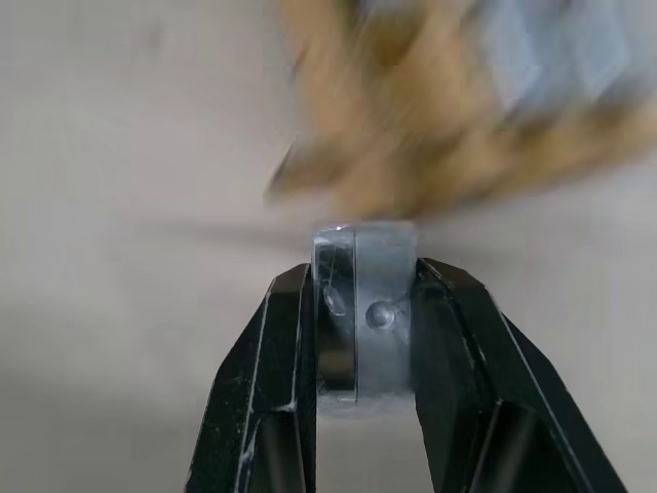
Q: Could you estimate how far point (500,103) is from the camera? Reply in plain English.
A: Estimated at 14.8 centimetres.
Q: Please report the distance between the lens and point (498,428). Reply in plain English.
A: Around 5.8 centimetres.
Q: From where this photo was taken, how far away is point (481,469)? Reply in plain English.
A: Its depth is about 6.2 centimetres.
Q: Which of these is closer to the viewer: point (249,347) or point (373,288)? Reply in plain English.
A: Point (249,347), I think.
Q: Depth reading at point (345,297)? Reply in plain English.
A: The camera is 8.9 centimetres from point (345,297).
